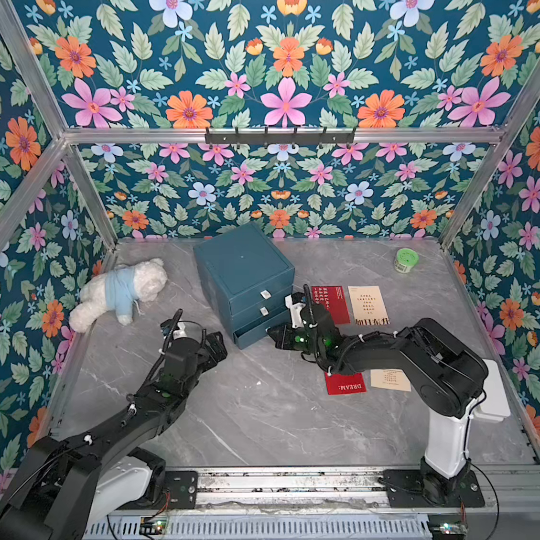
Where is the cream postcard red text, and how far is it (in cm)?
(368, 304), 106.0 cm
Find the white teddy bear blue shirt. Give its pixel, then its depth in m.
(119, 289), 0.993 m
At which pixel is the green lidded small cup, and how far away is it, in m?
(406, 258), 1.114 m
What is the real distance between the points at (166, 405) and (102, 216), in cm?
77.3
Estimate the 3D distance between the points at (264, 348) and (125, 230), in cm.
65.8
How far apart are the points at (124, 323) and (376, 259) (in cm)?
81.9
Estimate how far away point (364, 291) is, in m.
1.086
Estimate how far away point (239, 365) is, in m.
0.942
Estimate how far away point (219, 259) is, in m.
0.876
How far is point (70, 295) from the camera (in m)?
1.037
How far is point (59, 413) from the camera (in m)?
0.880
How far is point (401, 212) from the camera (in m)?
1.171
